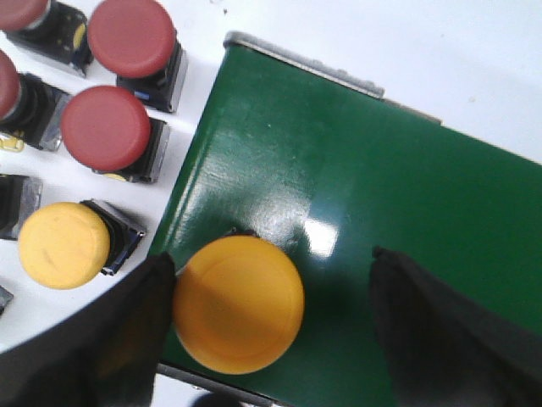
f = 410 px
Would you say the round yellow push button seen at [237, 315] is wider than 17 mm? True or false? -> True
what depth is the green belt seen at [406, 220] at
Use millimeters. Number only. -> 203
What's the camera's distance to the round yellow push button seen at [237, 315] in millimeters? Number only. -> 123
